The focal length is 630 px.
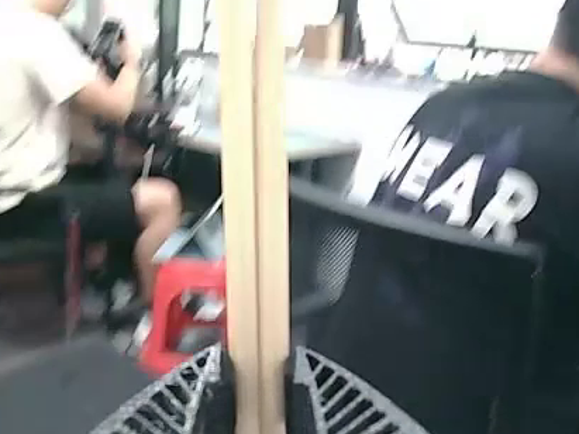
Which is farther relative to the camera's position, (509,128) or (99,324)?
(99,324)

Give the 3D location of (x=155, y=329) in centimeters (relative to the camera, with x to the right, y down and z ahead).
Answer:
(-35.3, 29.6, 168.2)

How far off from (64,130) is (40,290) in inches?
22.36

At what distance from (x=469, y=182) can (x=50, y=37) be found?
1.25 meters

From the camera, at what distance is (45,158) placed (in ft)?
5.41

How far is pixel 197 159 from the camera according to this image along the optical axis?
2.04 meters

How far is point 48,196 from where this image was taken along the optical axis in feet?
5.52

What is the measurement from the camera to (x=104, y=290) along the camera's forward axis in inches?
76.74

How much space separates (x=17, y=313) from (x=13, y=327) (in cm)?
8.0

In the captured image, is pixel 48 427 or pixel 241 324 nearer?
pixel 241 324

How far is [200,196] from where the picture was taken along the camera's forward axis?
2.04 metres

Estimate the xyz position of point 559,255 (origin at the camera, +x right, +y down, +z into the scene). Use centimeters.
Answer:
(27.0, 3.8, 62.2)

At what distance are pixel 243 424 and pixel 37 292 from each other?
6.594ft

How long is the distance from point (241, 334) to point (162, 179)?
1.90m

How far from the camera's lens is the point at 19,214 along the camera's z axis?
1679mm

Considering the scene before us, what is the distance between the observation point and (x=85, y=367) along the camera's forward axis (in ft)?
2.24

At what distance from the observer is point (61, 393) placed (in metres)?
0.64

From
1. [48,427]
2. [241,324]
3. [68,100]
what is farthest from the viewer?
[68,100]

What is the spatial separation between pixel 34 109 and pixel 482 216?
4.167 ft

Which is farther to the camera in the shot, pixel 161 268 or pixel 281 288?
pixel 161 268

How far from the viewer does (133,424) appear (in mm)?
101

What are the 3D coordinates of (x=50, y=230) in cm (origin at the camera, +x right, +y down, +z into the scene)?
(-63.7, 3.8, 173.5)

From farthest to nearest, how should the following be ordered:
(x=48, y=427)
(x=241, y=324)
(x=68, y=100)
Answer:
1. (x=68, y=100)
2. (x=48, y=427)
3. (x=241, y=324)
